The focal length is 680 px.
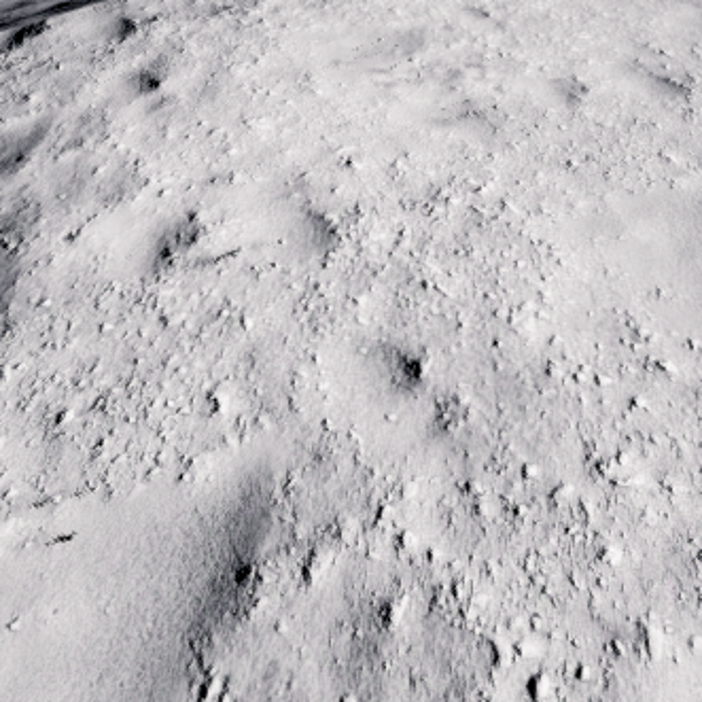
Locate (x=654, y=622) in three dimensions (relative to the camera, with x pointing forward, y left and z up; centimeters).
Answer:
(312, -137, -119)

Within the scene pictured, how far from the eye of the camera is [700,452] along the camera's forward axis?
3567mm

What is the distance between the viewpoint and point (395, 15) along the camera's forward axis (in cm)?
779

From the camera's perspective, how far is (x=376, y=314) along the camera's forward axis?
14.7ft

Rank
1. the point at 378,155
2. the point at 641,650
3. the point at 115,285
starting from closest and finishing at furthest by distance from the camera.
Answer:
the point at 641,650 → the point at 115,285 → the point at 378,155

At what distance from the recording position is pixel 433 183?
212 inches

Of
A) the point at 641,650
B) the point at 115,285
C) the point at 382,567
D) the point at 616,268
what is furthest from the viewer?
the point at 115,285

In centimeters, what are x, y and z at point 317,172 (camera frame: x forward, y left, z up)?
(548, 27, 146)

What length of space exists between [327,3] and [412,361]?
5.86 meters

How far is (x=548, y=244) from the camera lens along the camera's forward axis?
15.6 feet

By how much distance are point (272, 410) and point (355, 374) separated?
506 mm

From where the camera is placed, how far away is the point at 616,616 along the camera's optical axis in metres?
3.17

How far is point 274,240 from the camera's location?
5.03 meters

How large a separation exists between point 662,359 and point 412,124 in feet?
10.7

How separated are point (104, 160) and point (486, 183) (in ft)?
10.5

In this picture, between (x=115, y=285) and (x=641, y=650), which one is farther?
(x=115, y=285)

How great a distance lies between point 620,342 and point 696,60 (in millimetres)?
4526

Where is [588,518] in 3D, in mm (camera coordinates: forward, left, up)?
(3451, -1200, -820)

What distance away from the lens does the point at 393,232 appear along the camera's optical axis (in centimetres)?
496

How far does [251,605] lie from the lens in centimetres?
351

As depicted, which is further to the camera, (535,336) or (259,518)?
(535,336)

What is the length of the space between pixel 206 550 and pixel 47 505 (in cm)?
91

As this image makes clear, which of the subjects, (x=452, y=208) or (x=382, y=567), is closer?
(x=382, y=567)
